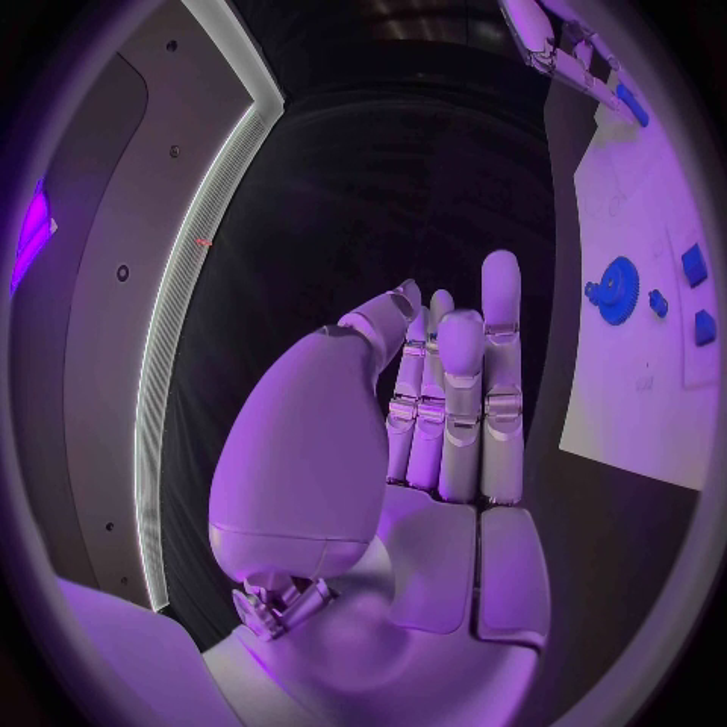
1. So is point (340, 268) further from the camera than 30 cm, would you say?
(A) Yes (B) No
A
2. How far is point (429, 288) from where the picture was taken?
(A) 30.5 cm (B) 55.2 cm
B
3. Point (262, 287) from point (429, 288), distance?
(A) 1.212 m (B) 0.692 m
B
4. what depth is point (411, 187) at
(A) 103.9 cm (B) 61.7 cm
B
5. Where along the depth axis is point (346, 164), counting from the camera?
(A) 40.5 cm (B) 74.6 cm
B
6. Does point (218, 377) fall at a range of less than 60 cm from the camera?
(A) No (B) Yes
A
